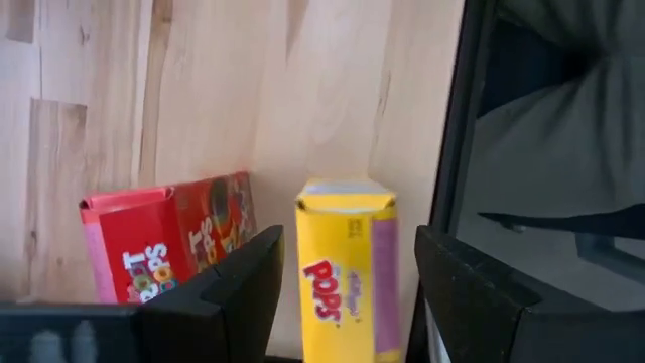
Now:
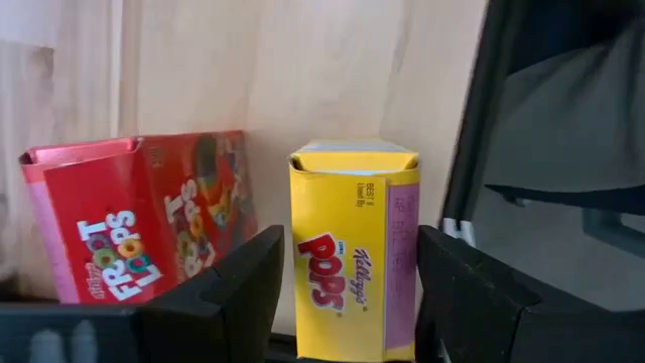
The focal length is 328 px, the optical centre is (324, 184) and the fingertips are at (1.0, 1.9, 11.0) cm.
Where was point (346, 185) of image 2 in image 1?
[339, 220]
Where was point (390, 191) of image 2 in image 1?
[374, 224]
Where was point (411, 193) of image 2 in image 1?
[391, 226]
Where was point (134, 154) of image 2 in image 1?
[168, 200]
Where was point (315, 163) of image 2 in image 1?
[316, 204]
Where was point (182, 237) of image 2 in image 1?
[202, 264]
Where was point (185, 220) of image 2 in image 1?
[204, 251]
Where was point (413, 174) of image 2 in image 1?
[392, 211]
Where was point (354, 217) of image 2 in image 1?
[347, 246]
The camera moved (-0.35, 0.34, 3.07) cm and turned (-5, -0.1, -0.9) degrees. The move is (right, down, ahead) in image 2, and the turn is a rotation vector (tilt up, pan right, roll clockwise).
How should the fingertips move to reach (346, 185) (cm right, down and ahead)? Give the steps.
In image 1: (339, 220)
Lens distortion: small
Corrected for the turn = (339, 220) rotated by (5, 0.1, 0.9) degrees = (339, 191)
Disparity in x = 339 - 346 = -7 px, too small to triangulate
Depth by eye ≈ 10.3 cm
Right of the camera = (x - centre x) * depth / focal length = (346 - 324) * 10.3 / 328 = 0.7 cm
Down from the camera = (y - centre y) * depth / focal length = (185 - 184) * 10.3 / 328 = 0.0 cm
From the fingertips = (right, down, depth) - fingertips = (0.7, 0.0, 10.3) - (1.0, 1.9, 11.0) = (-0.3, -1.9, -0.7) cm
If I closed now, would that point be between the fingertips? no
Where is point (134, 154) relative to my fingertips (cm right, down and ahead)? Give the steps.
In image 1: (168, 200)
Lens distortion: small
Corrected for the turn = (168, 200) rotated by (5, 0.1, 0.9) degrees = (169, 169)
Disparity in x = 169 - 134 = 35 px
Pixels from centre = 169 - 324 = -155 px
Depth = (focal length * move right - pixels from centre * move ahead) / disparity = (328 * (-0.35) - (-155) * 3.07) / 35 = (-114.8 - (-475.85)) / 35 = 361.05 / 35 = 10.3 cm
Right of the camera = (x - centre x) * depth / focal length = (134 - 324) * 10.3 / 328 = -6.0 cm
Down from the camera = (y - centre y) * depth / focal length = (154 - 184) * 10.3 / 328 = -0.9 cm
From the fingertips = (right, down, depth) - fingertips = (-6.0, -0.9, 10.3) - (1.0, 1.9, 11.0) = (-7.0, -2.8, -0.7) cm
If I closed now, would that point be between the fingertips? no
